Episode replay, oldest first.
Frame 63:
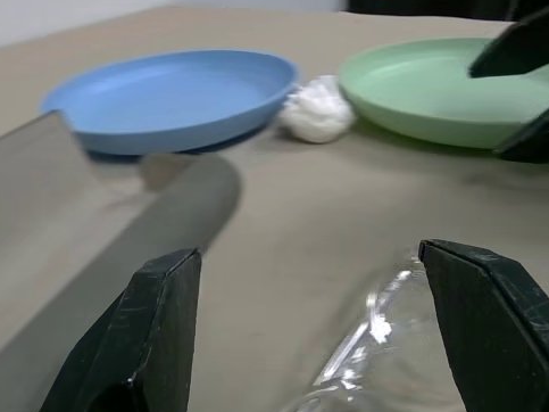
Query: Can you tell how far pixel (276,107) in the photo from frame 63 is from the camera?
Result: Around 12.0 inches.
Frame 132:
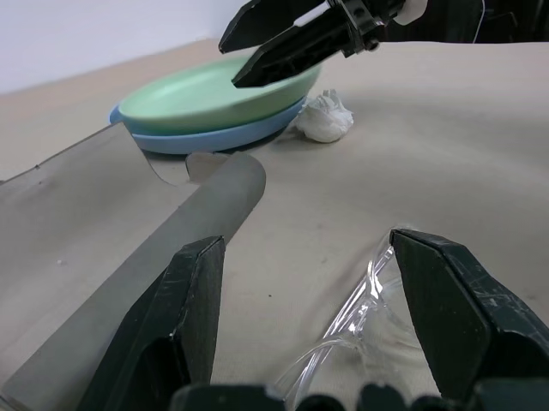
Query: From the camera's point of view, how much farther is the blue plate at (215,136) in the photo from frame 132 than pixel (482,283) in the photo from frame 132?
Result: Around 7.4 inches.
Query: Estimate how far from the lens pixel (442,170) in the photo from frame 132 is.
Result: Around 8.6 inches.
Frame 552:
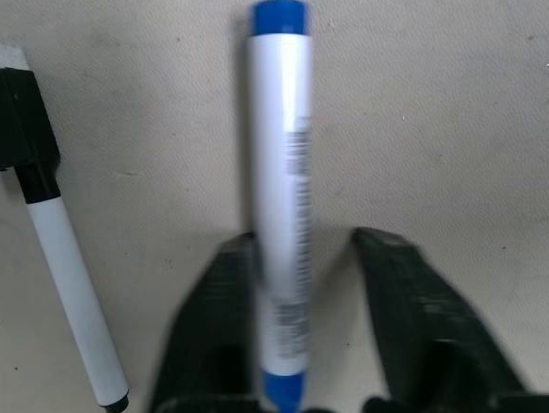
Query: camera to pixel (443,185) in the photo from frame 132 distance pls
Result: Around 8.0 inches.
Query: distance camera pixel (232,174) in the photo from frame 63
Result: Around 8.5 inches.
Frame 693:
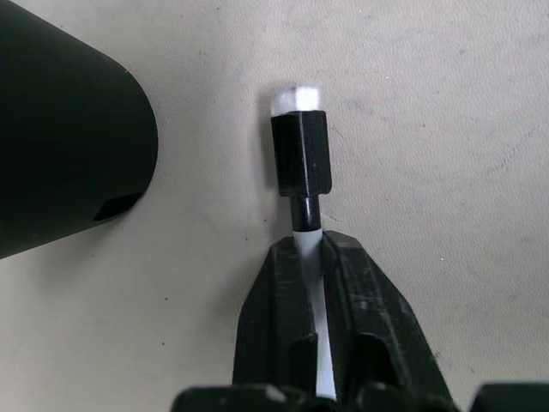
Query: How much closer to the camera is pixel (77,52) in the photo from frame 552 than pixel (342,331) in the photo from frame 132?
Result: 1.5 inches.
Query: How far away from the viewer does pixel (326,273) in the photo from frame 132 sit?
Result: Around 6.1 inches.
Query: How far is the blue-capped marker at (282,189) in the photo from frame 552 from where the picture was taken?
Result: Around 3.7 inches.
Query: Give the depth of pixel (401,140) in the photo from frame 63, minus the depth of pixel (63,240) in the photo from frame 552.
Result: 6.8 inches.
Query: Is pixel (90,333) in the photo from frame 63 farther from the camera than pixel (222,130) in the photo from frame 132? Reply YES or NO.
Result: NO.
